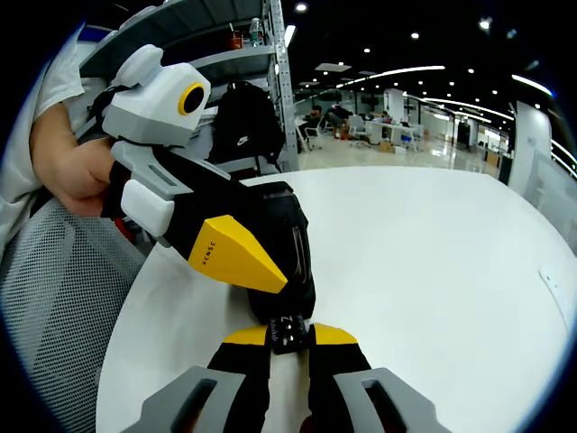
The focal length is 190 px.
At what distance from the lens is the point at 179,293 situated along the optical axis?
171 mm

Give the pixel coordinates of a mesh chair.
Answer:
[53,298]

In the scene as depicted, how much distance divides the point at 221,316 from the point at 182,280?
0.248ft

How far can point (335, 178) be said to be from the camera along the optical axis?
0.417 meters

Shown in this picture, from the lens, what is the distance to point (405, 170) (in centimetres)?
45.5

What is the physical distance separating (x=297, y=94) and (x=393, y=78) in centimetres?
295.0

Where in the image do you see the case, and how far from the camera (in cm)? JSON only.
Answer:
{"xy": [286, 240], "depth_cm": 12.0}

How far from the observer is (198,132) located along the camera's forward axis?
3.112 ft

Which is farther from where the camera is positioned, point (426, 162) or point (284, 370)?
point (426, 162)

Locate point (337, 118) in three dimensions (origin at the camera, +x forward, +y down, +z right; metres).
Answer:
(4.506, -2.991, 1.241)

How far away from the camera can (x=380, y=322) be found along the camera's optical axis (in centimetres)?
13.1

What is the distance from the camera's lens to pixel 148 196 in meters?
0.068

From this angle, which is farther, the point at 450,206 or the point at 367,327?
the point at 450,206

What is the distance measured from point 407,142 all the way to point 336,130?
1.912 m

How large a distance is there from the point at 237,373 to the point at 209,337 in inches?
3.53

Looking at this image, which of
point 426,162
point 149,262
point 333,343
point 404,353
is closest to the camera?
point 333,343

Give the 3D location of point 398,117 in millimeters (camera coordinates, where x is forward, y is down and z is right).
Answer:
(4033, -3045, 2920)

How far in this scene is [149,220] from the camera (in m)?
0.068

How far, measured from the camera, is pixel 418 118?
12.562 ft
